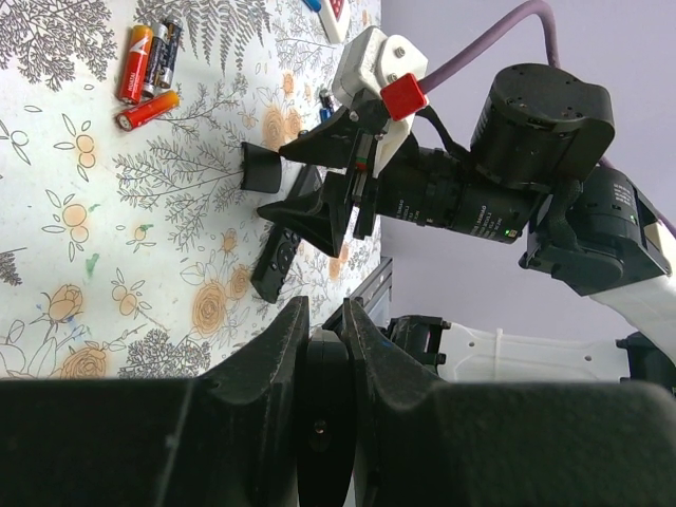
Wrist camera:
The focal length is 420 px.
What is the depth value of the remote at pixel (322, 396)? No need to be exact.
9 cm
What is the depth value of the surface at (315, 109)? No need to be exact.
46 cm
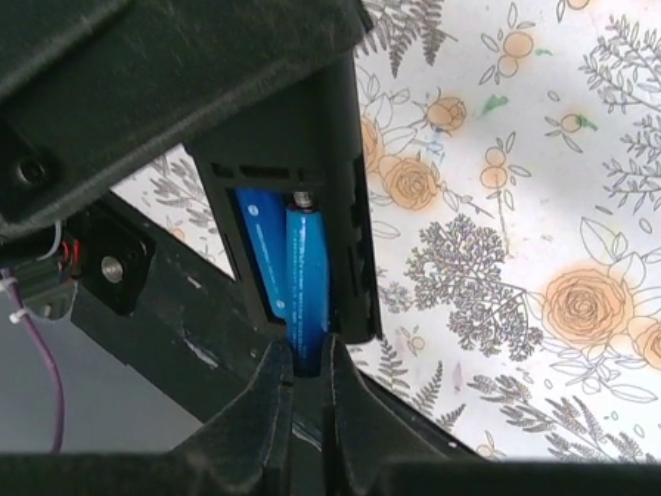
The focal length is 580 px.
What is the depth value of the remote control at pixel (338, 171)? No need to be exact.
12 cm
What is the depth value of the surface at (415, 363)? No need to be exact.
33 cm
